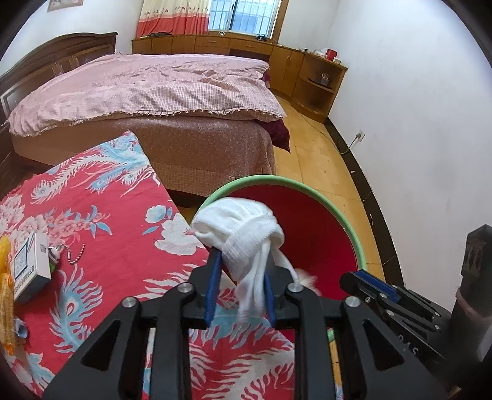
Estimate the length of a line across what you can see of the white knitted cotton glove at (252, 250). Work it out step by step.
Real size ≈ 3.9 cm
Edge pixels: (225, 264), (283, 236)
Size in pixels = √((283 - 225)² + (264 - 236)²) = 64 px
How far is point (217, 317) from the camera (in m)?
0.133
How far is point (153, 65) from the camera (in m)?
1.042
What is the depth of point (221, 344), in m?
0.118
